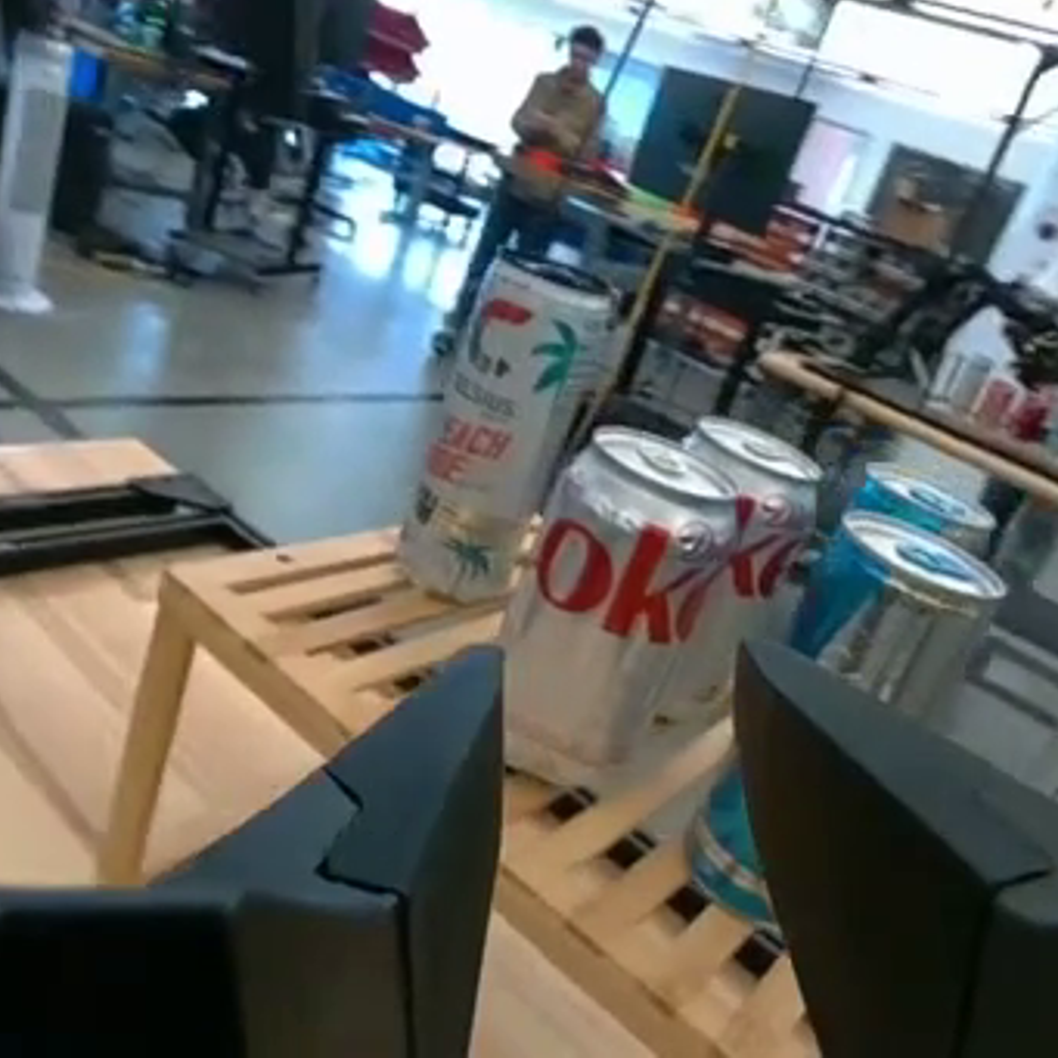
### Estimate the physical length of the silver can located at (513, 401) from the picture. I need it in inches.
My estimate is 6.2 inches.

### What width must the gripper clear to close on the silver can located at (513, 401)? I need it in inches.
Best guess: 2.0 inches.

